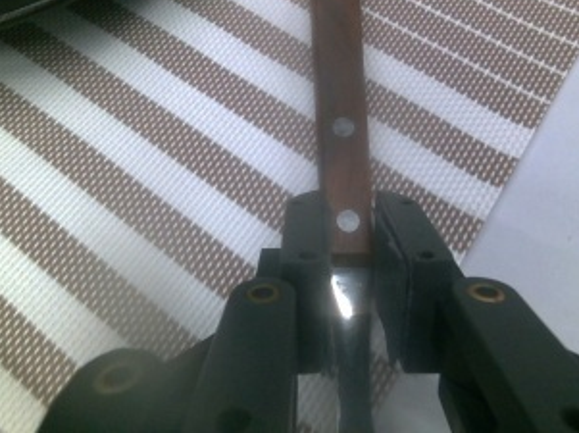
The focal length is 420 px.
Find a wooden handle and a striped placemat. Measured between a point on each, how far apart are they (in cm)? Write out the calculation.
Wooden handle: at (343, 164), depth: about 9.5 cm
Striped placemat: at (108, 129), depth: about 12.5 cm
Offset in the image plane: about 6.9 cm
Depth offset = 12.5 - 9.5 = 3.0 cm
Total distance = sqrt(offset in the image plane^2 + depth offset^2) = sqrt(6.9^2 + 3.0^2) = 7.5 cm
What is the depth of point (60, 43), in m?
0.14
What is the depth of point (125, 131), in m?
0.12
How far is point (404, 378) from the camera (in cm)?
9.1
